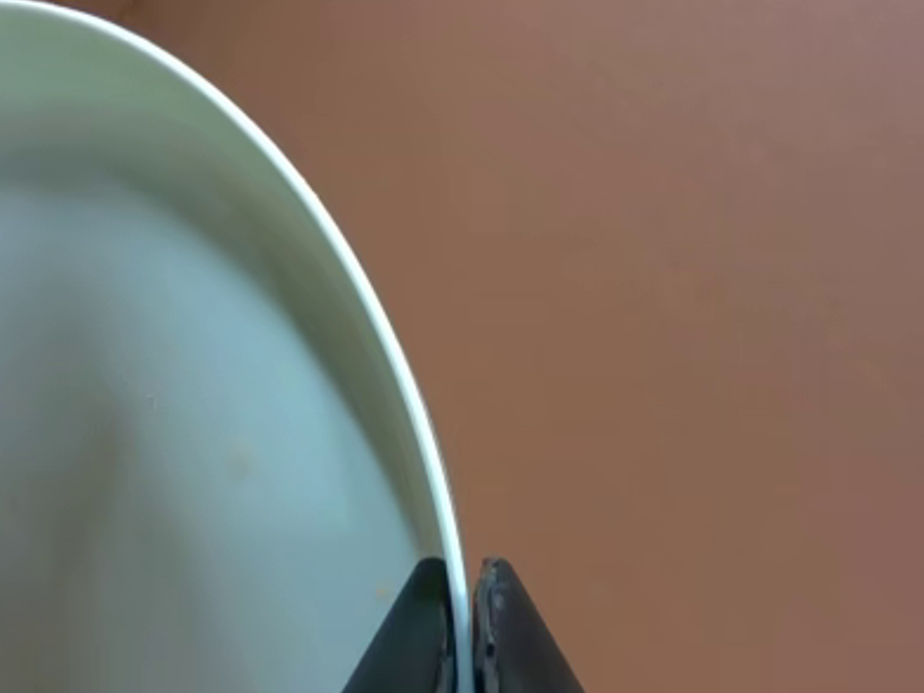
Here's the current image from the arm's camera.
Quick one: in the hand's frame, is the plate at x=69, y=363 up or down from the tool line, and how far? -> Go 0.3 inches up.
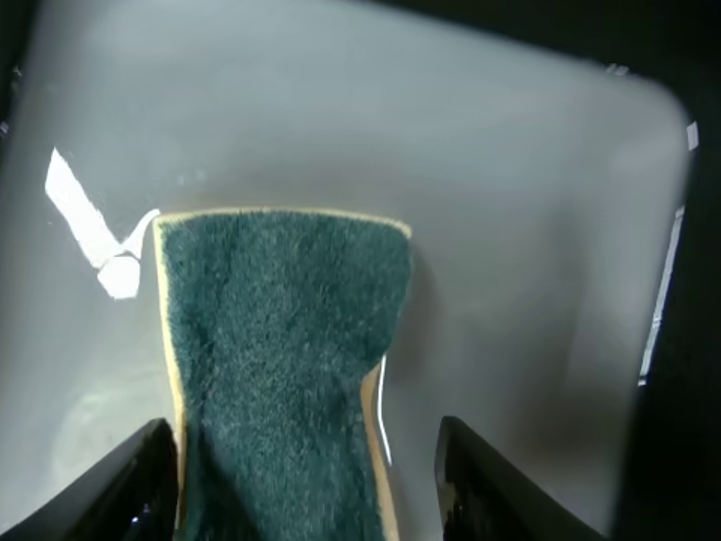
Quick one: in the hand's frame, is the green sponge at x=275, y=325 up or down from the tool line, and how far? -> Go 1.0 inches up.
